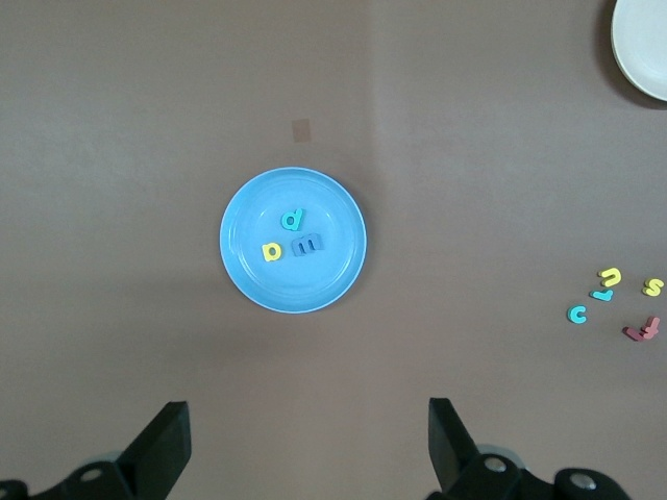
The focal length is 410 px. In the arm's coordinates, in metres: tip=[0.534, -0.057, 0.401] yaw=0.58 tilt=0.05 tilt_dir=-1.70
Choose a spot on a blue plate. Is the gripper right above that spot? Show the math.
Blue plate: pixel (251, 286)
Where the gripper would land: (339, 262)
Gap right in the picture: about -0.124 m
Gap up in the picture: about -0.032 m
Picture right, in the arm's axes = (cos(yaw), sin(yaw)) = (cos(0.58), sin(0.58)) = (0.836, 0.548)
Picture up, in the arm's axes = (-sin(yaw), cos(yaw)) = (-0.548, 0.836)
Move = gap right * picture right + gap up * picture up = -0.124 * (0.836, 0.548) + (-0.032) * (-0.548, 0.836) = (-0.086, -0.095) m
Target = tip + move = (0.534, -0.057) + (-0.086, -0.095) = (0.448, -0.152) m
Length of the move = sqrt((-0.086)^2 + (-0.095)^2) = 0.128 m
Lined up (within 0.02 m)? 0.128 >= 0.02, so no
